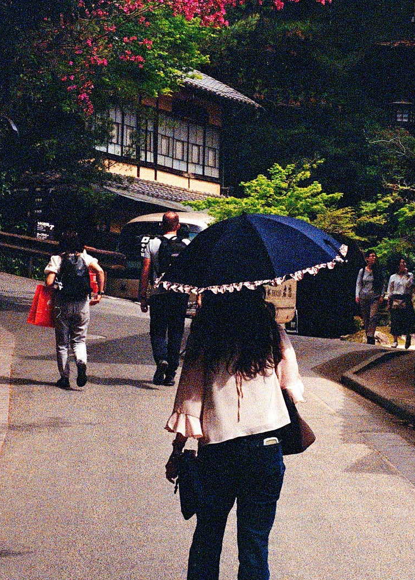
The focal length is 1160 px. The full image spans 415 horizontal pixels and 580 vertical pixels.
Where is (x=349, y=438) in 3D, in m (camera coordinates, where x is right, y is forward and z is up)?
(1.59, 12.93, -1.67)

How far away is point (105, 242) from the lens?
38.4 metres

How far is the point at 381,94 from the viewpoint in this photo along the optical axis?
849 inches

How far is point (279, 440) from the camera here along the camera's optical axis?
6.00 meters

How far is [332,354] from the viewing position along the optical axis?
22.2m

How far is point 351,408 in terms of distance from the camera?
1542 cm

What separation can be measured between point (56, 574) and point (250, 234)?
9.46 ft

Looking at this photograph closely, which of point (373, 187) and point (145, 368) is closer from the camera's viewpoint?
point (145, 368)

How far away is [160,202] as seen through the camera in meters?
38.4

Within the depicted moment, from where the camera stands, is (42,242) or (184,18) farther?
(42,242)

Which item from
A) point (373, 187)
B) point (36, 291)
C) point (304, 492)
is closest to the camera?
point (304, 492)

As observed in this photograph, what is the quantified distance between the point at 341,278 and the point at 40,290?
19.4m

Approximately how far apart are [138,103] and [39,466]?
17057 mm

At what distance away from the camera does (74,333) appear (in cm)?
1493

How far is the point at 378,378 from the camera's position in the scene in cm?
1836

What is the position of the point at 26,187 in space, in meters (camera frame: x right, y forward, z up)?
(-4.98, 32.29, 2.83)

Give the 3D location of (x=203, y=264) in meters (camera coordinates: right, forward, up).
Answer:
(-0.02, 5.92, 0.13)

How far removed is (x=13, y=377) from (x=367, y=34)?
26.3m

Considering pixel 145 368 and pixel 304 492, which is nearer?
pixel 304 492

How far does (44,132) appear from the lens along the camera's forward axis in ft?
99.5

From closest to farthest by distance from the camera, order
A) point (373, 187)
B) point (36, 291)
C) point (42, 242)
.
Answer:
point (36, 291), point (42, 242), point (373, 187)

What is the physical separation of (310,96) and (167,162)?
5810 mm

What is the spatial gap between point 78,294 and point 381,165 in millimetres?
23692
